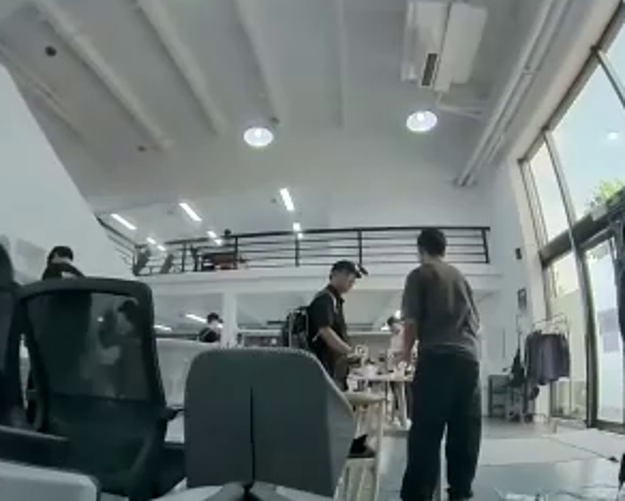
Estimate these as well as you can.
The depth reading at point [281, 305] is 6.2m.
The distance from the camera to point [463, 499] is 1.4m.
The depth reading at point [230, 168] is 6.5m.
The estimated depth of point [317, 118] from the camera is 6.6m.
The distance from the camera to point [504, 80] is 4.9m.
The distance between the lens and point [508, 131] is 5.5m.
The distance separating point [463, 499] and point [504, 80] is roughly 5.8m.
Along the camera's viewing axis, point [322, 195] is 6.6m out.
